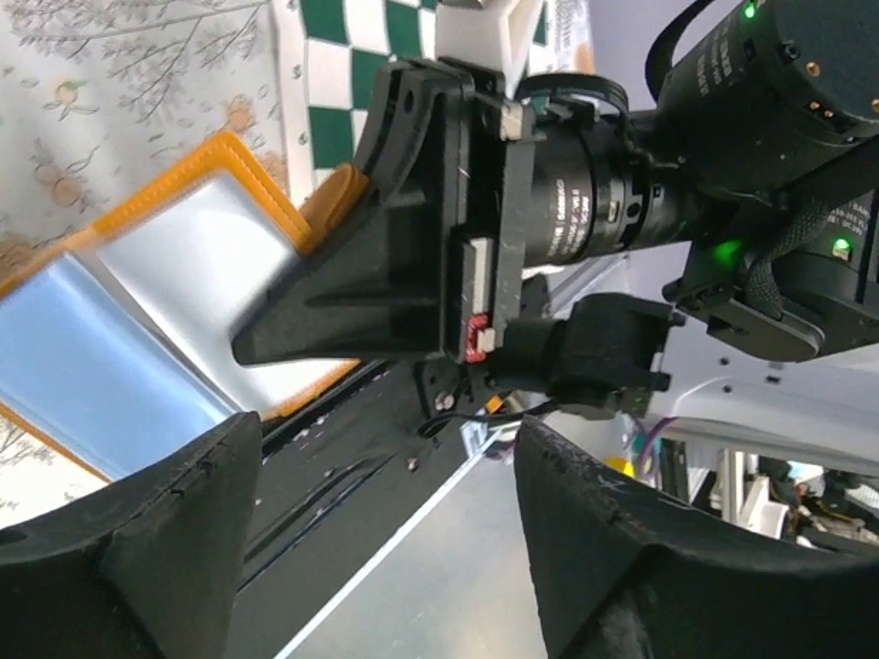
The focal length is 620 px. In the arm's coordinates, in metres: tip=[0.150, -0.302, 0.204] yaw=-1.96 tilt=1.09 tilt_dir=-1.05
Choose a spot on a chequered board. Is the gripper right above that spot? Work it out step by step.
Chequered board: pixel (361, 32)
Where the gripper would land: (122, 374)
Error right in the image ≈ 0.185 m
Error up in the image ≈ 0.196 m
Image right, in the arm's axes = (cos(yaw), sin(yaw)) = (cos(-1.96), sin(-1.96)) = (-0.379, -0.925)
Image up, in the arm's axes = (-sin(yaw), cos(yaw)) = (0.925, -0.379)
Move = error right · image right + error up · image up = 0.185 · (-0.379, -0.925) + 0.196 · (0.925, -0.379) = (0.111, -0.245) m
New position = tip + move = (0.150, -0.302) + (0.111, -0.245) = (0.261, -0.547) m
Length of the move = √(0.111² + (-0.245)²) = 0.269 m
Lined up (within 0.02 m)? 0.269 ≥ 0.02, so no
